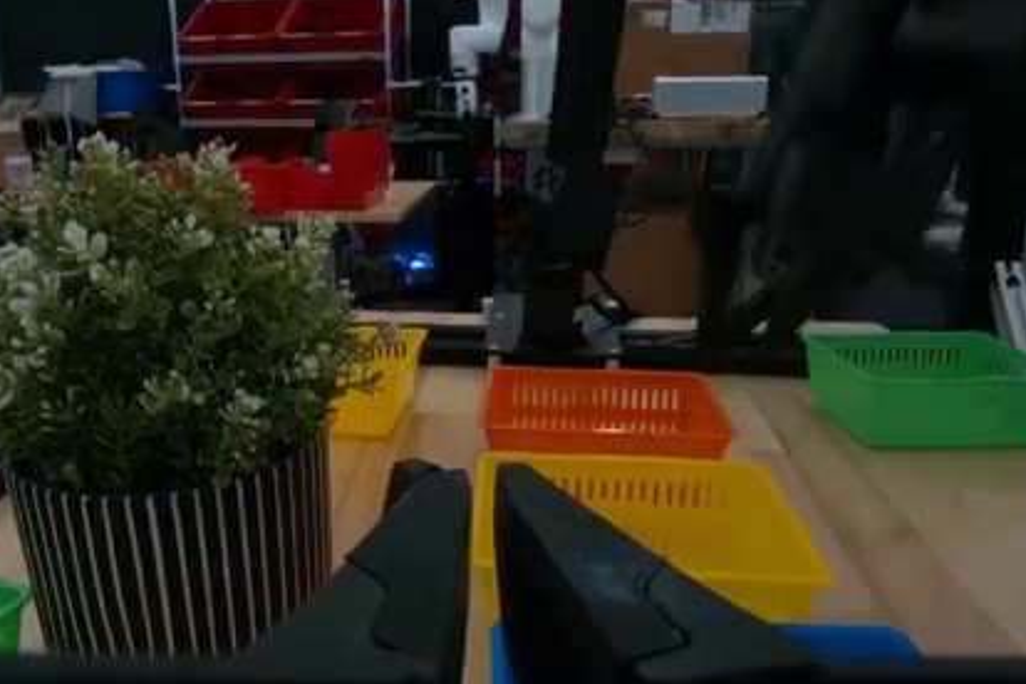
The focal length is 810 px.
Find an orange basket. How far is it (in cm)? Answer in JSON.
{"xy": [558, 410], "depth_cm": 58.9}
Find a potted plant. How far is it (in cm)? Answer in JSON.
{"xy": [152, 368], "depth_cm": 27.4}
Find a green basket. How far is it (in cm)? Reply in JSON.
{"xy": [918, 387], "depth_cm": 57.2}
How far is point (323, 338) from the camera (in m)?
0.309
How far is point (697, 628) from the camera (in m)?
0.063
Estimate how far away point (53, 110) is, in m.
2.433
